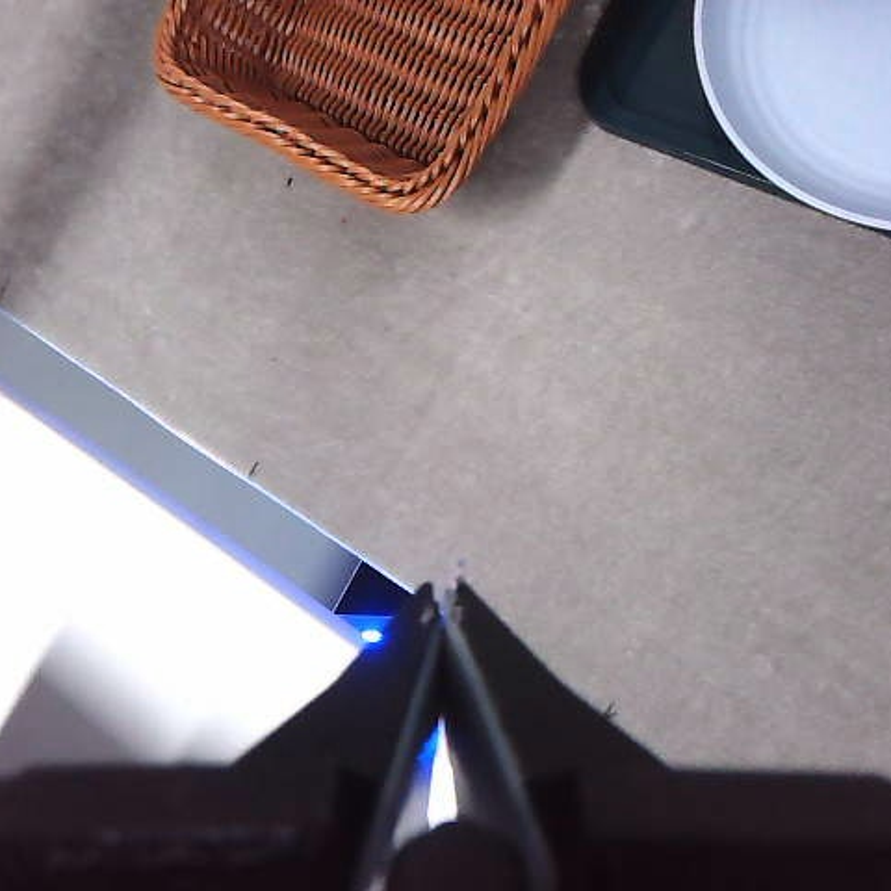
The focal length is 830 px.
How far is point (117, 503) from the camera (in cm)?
47.5
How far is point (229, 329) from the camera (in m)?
0.458
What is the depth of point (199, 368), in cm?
46.3
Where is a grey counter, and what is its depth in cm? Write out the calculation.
Pixel: (613, 427)
Edge pixels: (359, 548), (631, 145)
Size in pixels = √((631 - 359)² + (548 - 145)²) = 486 px
Actual size ≈ 23.1 cm
Distance = focal length × actual size / size in pixels = 830 × 23.1 / 486 = 39.5 cm
